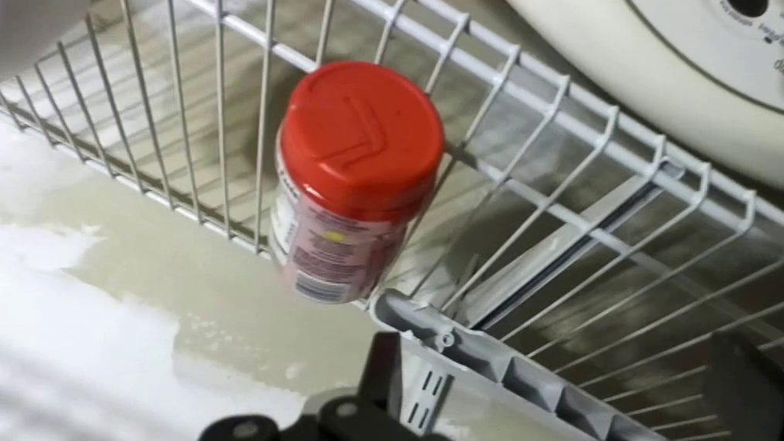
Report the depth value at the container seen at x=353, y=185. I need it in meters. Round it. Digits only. 0.22
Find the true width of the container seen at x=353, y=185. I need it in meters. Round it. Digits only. 0.06
